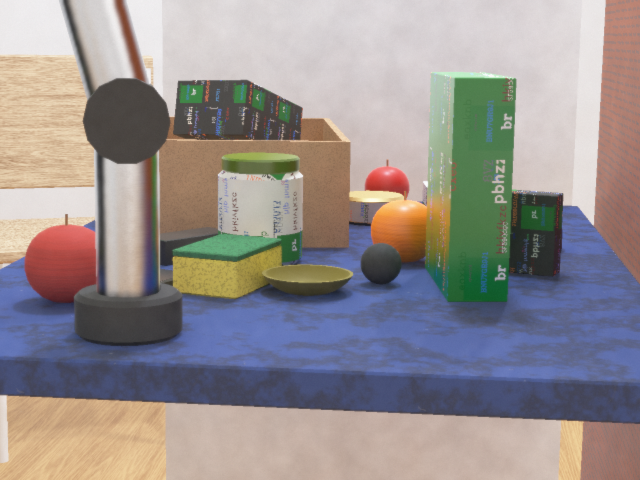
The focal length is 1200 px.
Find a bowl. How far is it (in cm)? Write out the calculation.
Location: (307, 276)
Edge pixels: (267, 280), (348, 280)
Size in the image = 348 - 267 = 81 px
True size ≈ 7.4 cm
Depth = focal length · true size / size in the image = 1200 · 7.4 / 81 = 109.6 cm
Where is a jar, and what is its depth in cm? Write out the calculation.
Location: (262, 199)
Edge pixels: (218, 209), (302, 209)
Size in the image = 302 - 218 = 84 px
True size ≈ 8.7 cm
Depth = focal length · true size / size in the image = 1200 · 8.7 / 84 = 124.3 cm
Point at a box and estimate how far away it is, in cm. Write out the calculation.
Location: (535, 232)
Edge pixels: (533, 274), (537, 191)
Size in the image = √((537 - 533)² + (274 - 191)²) = 83 px
True size ≈ 8.4 cm
Depth = focal length · true size / size in the image = 1200 · 8.4 / 83 = 121.4 cm
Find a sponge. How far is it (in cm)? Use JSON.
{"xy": [225, 265], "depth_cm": 108.0}
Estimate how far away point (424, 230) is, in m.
1.241
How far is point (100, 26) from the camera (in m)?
0.887
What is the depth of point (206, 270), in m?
1.088
